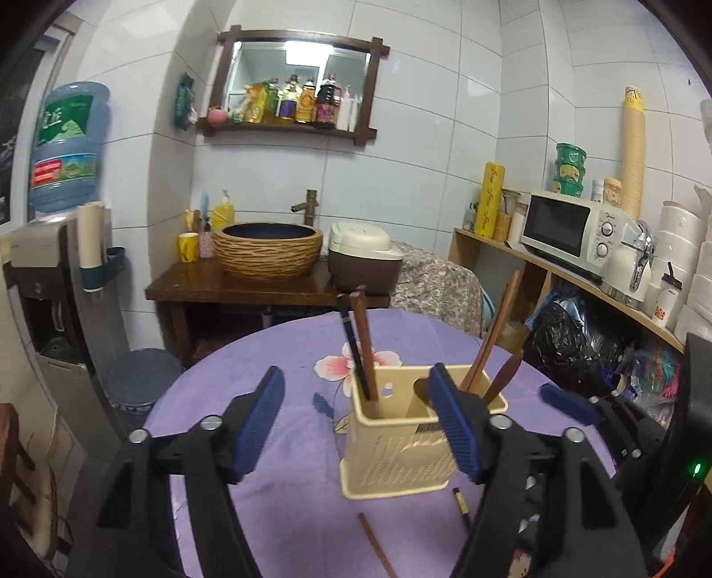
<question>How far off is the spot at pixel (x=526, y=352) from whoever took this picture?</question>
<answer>around 80.2 centimetres</answer>
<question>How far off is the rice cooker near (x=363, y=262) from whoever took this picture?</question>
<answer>around 76.7 centimetres</answer>
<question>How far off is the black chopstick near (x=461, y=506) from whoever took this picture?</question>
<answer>around 24.2 centimetres</answer>
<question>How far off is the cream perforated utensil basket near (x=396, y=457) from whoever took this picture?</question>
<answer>around 21.8 centimetres</answer>
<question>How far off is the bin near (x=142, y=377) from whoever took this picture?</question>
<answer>around 64.0 centimetres</answer>
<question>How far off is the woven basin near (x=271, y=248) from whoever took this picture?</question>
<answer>around 75.1 centimetres</answer>
